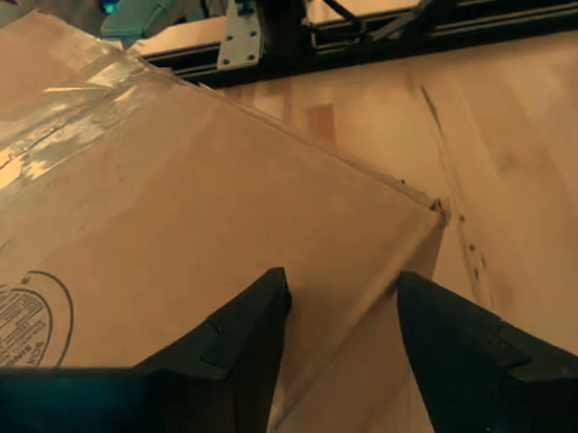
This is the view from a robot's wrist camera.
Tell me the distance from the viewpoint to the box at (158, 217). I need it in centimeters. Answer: About 14.0 centimetres.
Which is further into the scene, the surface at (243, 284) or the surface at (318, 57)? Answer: The surface at (318, 57).
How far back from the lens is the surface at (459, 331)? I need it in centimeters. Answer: About 6.9 centimetres.
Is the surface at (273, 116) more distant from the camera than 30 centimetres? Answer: Yes.
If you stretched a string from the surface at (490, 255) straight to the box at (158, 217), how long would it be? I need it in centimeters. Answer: About 23.7 centimetres.
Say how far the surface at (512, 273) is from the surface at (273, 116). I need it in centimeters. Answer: About 27.3 centimetres.
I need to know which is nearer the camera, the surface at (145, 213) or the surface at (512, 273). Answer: The surface at (145, 213).
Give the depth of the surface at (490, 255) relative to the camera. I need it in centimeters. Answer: About 27.5 centimetres.
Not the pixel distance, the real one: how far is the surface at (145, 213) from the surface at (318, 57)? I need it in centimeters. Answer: About 35.8 centimetres.
